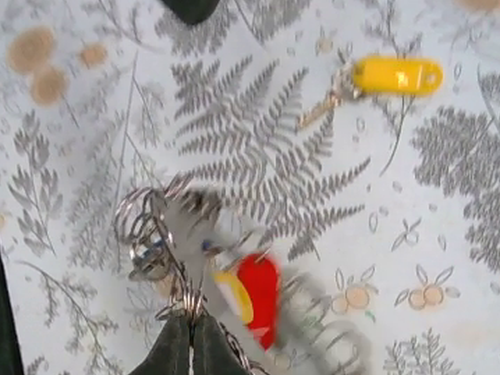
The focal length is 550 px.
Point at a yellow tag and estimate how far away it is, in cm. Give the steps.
Location: (375, 73)
Edge pixels: (352, 73), (441, 78)
Size in the image = √((441 − 352)² + (78 − 73)²) = 89 px
Real size ≈ 4.8 cm
Depth = focal length × real size ÷ size in the image = 550 × 4.8 ÷ 89 = 29.7 cm
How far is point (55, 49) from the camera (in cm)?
39.8
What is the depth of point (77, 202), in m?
0.353
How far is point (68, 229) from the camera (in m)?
0.348
